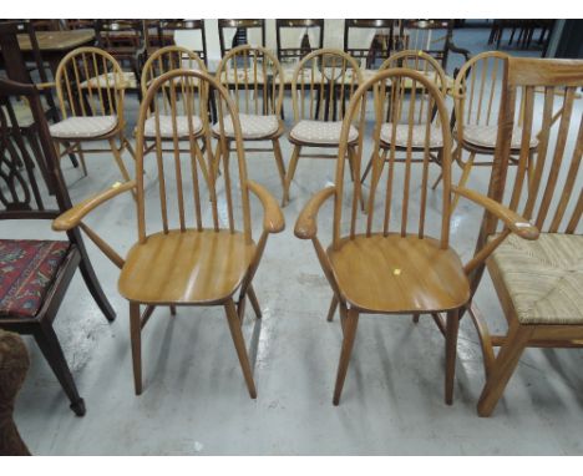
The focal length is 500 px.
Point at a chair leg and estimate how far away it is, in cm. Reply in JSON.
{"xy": [239, 345], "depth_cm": 148.5}
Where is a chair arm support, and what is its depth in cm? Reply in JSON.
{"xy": [501, 213], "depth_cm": 131.8}
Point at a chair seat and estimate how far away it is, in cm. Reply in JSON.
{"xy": [399, 274], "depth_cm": 144.3}
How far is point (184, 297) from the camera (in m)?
1.361
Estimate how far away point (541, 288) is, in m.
1.352
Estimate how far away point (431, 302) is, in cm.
134.4
